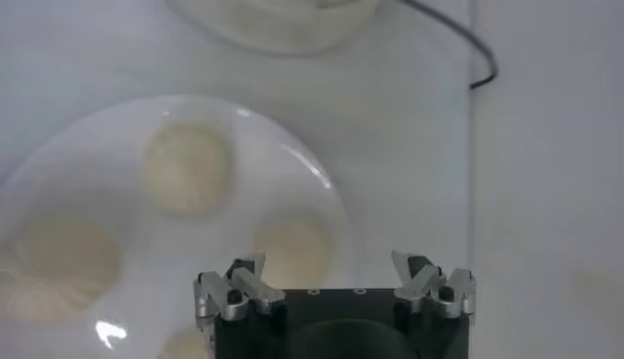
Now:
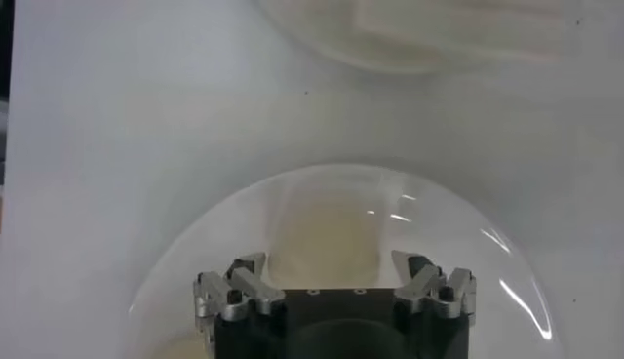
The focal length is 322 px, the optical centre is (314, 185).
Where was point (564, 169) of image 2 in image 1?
[366, 131]
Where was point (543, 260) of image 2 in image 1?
[351, 191]
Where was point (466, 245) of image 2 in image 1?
[293, 166]
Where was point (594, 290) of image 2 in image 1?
[382, 213]
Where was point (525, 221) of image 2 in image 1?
[339, 162]
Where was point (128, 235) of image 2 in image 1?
[8, 133]
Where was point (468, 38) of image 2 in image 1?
[309, 36]
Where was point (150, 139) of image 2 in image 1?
[44, 58]
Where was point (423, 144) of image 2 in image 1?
[272, 100]
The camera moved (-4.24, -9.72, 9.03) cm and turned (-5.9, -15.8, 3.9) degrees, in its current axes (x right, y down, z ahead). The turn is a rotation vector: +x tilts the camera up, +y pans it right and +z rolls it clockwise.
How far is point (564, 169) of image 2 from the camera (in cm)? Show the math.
Same point in image 1: (366, 131)
Lens distortion: small
Without the rotation = (366, 131) rotated by (5.9, 15.8, -3.9) degrees = (461, 82)
Shift in x = 461 - 564 = -103 px
Pixels from centre = 461 - 314 = 147 px
Depth = (focal length * move right - pixels from centre * move ahead) / shift = (322 * (-4.24) - 147 * 9.03) / (-103) = (-1365.28 - 1327.41) / (-103) = -2692.69 / (-103) = 26.1 cm
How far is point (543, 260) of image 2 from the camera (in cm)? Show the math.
Same point in image 1: (351, 191)
Lens distortion: small
Without the rotation = (351, 191) rotated by (5.9, 15.8, -3.9) degrees = (446, 151)
Shift in y = 151 - 260 = -109 px
Pixels from centre = 151 - 185 = -34 px
Depth = (focal length * move down - pixels from centre * move ahead) / shift = (322 * (-9.72) - (-34) * 9.03) / (-109) = (-3129.84 - (-307.02)) / (-109) = -2822.82 / (-109) = 25.9 cm
